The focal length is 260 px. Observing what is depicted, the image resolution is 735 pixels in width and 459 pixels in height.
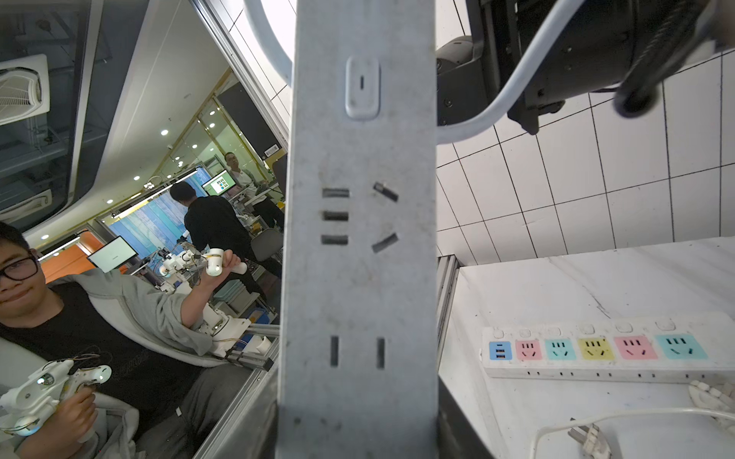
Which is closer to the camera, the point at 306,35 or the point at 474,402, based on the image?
the point at 306,35

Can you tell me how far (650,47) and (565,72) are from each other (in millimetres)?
35

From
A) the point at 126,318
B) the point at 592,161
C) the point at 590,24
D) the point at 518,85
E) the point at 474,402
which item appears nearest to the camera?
the point at 518,85

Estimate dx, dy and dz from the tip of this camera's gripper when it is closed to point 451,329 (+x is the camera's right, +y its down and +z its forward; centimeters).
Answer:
(20.7, 15.7, 47.0)

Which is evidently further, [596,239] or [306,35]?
[596,239]

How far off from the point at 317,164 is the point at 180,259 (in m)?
1.009

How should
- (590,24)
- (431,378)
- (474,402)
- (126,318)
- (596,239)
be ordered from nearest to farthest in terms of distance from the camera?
(431,378) → (590,24) → (474,402) → (596,239) → (126,318)

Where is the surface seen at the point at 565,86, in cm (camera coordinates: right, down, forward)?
(12.9, -8.2, 15.9)

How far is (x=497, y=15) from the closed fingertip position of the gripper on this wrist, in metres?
0.206

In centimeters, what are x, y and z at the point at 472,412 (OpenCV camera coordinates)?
(19.2, 28.5, 42.4)

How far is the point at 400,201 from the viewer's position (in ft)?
0.250

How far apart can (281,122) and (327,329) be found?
0.739 m

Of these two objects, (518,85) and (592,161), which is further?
(592,161)

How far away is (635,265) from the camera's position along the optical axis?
465 millimetres

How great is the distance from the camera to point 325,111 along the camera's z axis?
7.9cm

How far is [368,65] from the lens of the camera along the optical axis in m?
0.080

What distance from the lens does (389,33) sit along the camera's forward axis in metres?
0.081

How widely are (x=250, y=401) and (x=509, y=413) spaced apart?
0.641 meters

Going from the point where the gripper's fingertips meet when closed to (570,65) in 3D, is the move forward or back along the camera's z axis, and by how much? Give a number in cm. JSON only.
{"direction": "forward", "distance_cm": 5.6}

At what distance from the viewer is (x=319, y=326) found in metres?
0.074

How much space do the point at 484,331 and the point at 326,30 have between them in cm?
53.5

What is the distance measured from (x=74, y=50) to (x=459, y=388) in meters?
3.523

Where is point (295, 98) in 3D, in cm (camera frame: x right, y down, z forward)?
(-1.9, -3.7, 7.9)

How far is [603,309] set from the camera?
43.8 cm

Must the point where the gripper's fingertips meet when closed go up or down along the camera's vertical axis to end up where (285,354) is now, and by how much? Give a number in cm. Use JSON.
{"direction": "up", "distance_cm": 1.7}

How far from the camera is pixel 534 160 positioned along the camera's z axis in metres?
0.518

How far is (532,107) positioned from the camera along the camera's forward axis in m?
0.176
